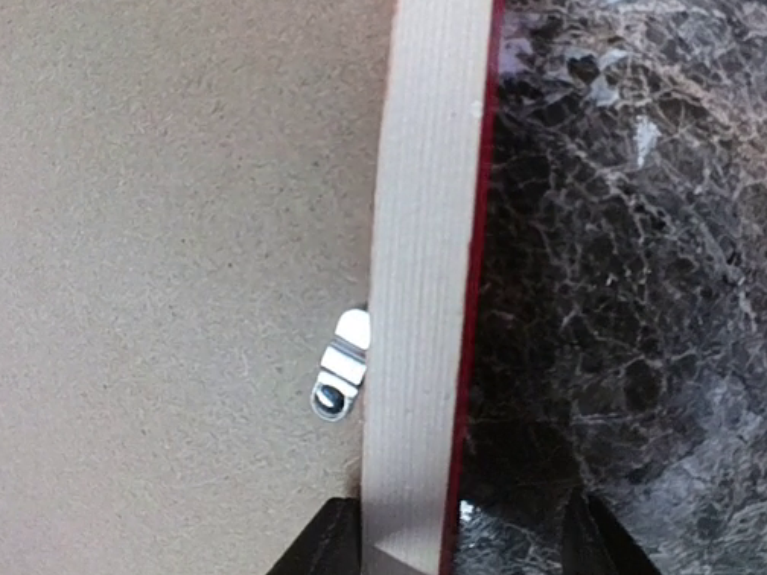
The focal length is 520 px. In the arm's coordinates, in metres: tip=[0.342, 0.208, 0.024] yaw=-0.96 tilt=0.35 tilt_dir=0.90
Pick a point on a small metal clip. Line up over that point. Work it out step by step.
Small metal clip: pixel (344, 358)
Where the gripper would land: (463, 520)
Error right in the image ≈ -0.025 m
Error up in the image ≈ 0.031 m
Image right, in the arm's axes = (cos(yaw), sin(yaw)) = (cos(-0.96), sin(-0.96)) = (0.574, -0.819)
Image up, in the arm's axes = (-sin(yaw), cos(yaw)) = (0.819, 0.574)
Move = error right × image right + error up × image up = -0.025 × (0.574, -0.819) + 0.031 × (0.819, 0.574) = (0.011, 0.038) m
Goal = tip + move = (0.342, 0.208) + (0.011, 0.038) = (0.353, 0.246) m
Distance to move = √(0.011² + 0.038²) = 0.040 m
Lined up before the move (within 0.02 m)? 0.040 ≥ 0.02, so no
